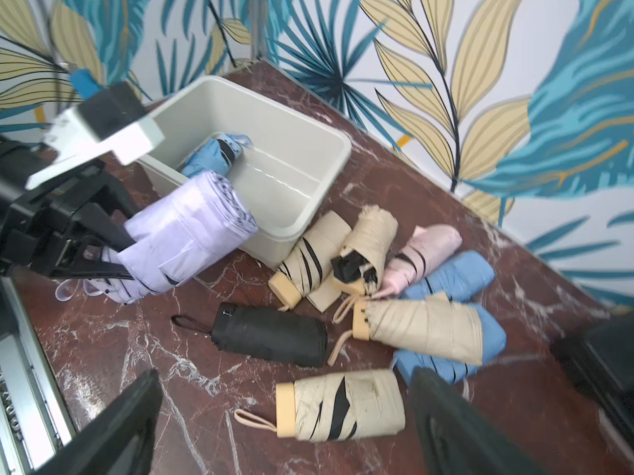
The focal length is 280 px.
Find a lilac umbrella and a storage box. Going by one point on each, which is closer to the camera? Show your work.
Lilac umbrella: pixel (189, 232), depth ~ 23.0 cm
Storage box: pixel (284, 112), depth ~ 45.3 cm
Comparison: 23.0 < 45.3
Closer: lilac umbrella
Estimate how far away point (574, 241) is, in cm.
50.4
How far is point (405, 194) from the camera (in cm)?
58.8
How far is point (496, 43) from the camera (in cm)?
45.4
